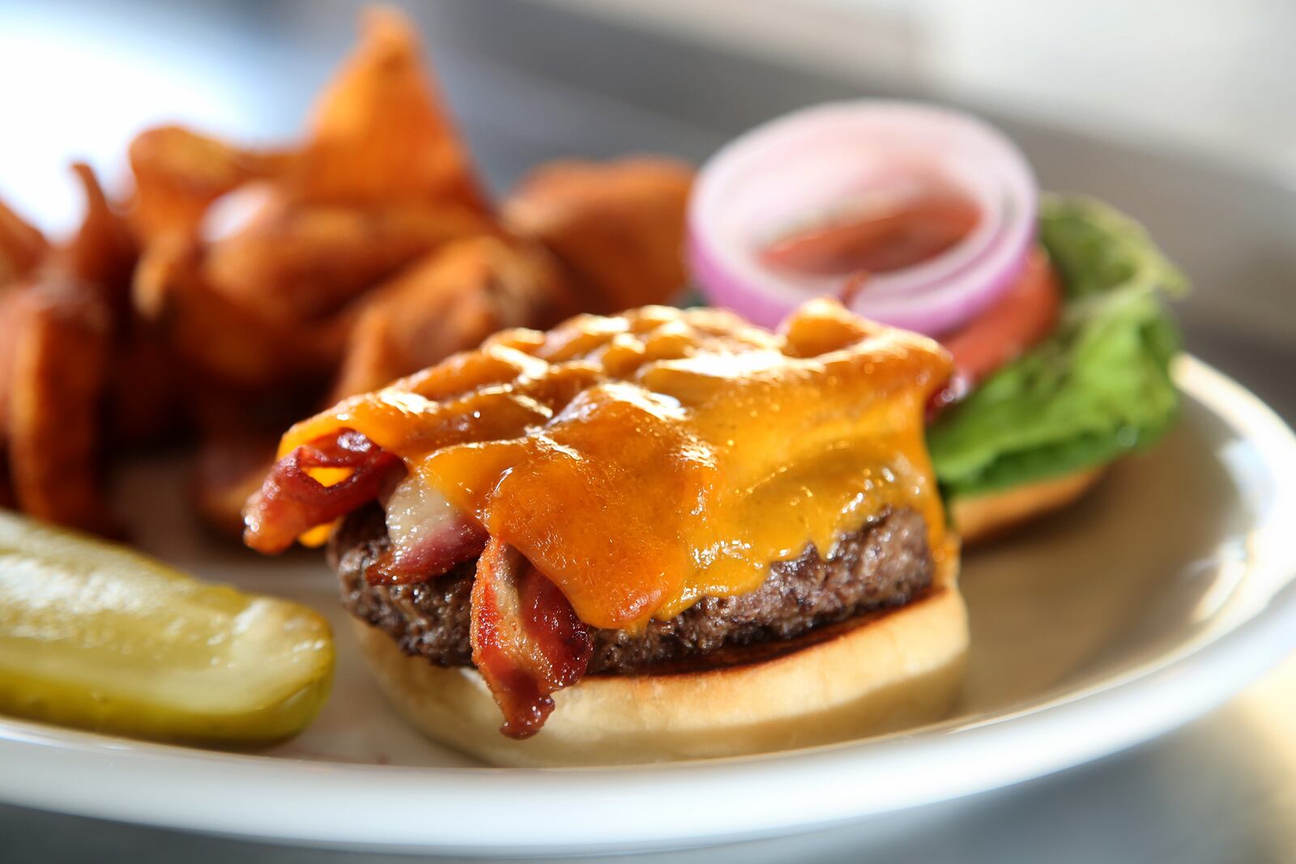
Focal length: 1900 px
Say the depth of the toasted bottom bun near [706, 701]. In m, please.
Around 0.306 metres.

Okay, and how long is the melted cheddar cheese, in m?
Around 0.104 metres.

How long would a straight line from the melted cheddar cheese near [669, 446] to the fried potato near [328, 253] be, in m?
Around 0.167 metres.

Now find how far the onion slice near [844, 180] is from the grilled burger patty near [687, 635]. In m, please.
Around 0.168 metres.

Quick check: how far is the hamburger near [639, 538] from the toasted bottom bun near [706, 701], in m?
Around 0.032 metres.

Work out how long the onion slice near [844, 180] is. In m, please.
Around 0.079 metres.

